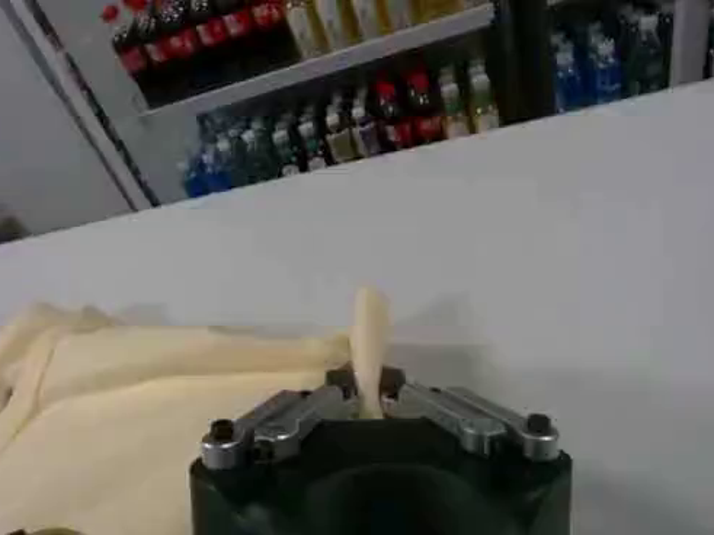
Q: For this image, is the camera closer to the surface at (255, 111) or not, when compared with the surface at (391, 281)? Yes or no?
A: no
Q: What distance is the surface at (150, 385) from the camera at, in centimeters? No need to be exact. Write numbers in words.
A: twenty-seven centimetres
Q: Is the surface at (54, 35) more remote from the camera than the surface at (621, 282)? Yes or no?
A: yes
Q: How far away from the viewer does the surface at (298, 356) sit, in centimeters? No need to be exact. Write numbers in words.
A: twenty-five centimetres
Q: how far away is the surface at (55, 157) from the camera in this shot
Give it in centimeters. No need to be exact. Write numbers in words.
A: two hundred two centimetres
Q: Not the pixel distance, the real one: how far is the surface at (298, 356) from the surface at (54, 35), in centimeters? No need to be exact. Write numbers in words.
A: one hundred fifteen centimetres
Q: Calculate the distance from the surface at (621, 282) to the surface at (150, 385). Give it in centimeters. No need to be exact. Write numbers in words.
A: twenty-five centimetres
Q: How far would I have to move to get from the surface at (255, 111) to the surface at (391, 281) in a straight line, in centimeters? No need to be exact. Write numbers in words.
A: one hundred twenty-three centimetres
